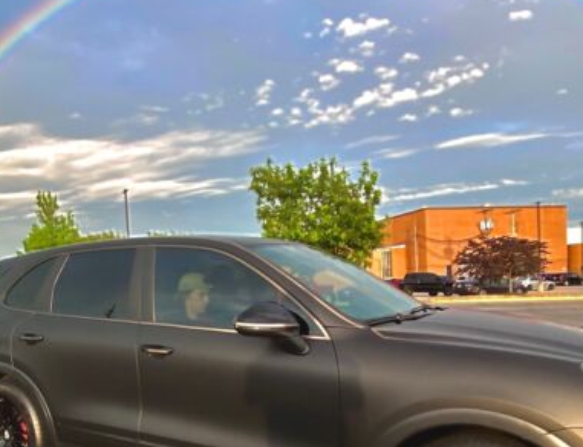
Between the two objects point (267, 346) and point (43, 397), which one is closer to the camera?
point (267, 346)

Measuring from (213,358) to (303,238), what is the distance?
27.3m

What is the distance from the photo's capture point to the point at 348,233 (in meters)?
30.8

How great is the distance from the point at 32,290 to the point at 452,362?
2971 millimetres

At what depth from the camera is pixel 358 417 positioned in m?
2.64

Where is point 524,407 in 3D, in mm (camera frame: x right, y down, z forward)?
(930, 738, 2291)

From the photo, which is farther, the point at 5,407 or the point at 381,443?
the point at 5,407

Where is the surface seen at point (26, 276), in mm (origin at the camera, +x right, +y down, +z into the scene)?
(-1836, 377, 4285)

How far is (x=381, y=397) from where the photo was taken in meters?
2.60

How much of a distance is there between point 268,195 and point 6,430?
93.9 ft

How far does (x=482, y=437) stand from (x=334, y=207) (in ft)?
95.2

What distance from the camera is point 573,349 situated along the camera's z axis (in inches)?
104

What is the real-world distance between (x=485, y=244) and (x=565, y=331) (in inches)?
1386

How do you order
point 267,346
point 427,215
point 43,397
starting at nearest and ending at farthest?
point 267,346 → point 43,397 → point 427,215

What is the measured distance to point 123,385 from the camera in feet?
11.2

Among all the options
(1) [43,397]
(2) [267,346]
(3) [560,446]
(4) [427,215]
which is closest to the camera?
(3) [560,446]

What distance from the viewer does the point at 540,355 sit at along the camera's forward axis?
97.0 inches

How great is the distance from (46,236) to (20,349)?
158 feet

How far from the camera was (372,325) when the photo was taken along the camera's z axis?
9.52 ft

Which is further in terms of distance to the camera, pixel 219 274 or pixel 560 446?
pixel 219 274

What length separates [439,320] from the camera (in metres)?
3.17

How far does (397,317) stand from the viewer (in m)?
3.14

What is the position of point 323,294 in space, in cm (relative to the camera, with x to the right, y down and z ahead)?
(17, 37, 309)
